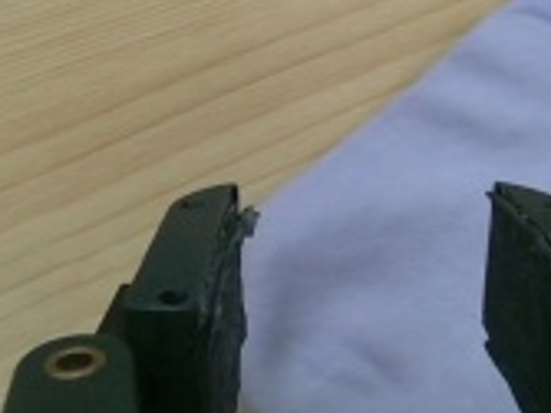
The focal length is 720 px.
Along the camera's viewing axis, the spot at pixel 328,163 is 171 millimetres out.
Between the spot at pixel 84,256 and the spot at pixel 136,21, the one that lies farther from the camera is the spot at pixel 136,21.
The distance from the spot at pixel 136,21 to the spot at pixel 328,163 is 76 millimetres.
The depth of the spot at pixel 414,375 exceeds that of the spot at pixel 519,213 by 59 millimetres.
